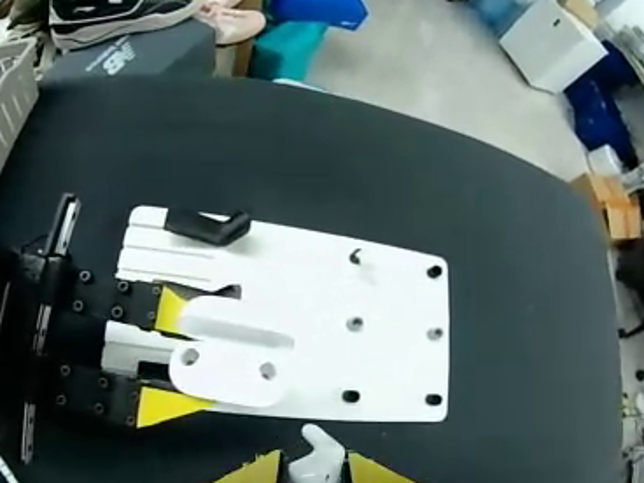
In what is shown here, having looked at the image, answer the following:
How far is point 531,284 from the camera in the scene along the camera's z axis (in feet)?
1.31

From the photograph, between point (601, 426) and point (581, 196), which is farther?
point (581, 196)

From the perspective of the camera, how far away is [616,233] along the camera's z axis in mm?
1583

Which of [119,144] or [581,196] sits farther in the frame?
[581,196]

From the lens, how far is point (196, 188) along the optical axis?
32.2cm

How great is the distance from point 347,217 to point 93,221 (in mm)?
235

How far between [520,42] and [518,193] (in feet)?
7.91

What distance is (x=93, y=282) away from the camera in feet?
0.48

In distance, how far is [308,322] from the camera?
294 mm

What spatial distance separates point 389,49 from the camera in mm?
1764

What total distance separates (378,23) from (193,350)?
220.4 cm

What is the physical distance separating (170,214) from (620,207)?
7.437 ft

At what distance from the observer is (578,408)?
0.36m

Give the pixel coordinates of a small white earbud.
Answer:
(315, 454)

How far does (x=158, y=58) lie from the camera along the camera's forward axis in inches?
21.10

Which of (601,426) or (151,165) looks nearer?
(151,165)

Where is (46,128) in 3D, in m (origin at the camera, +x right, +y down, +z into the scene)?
(-0.290, -0.139, 0.305)

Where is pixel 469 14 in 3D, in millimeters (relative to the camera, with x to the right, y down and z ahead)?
(1145, -1874, 2383)
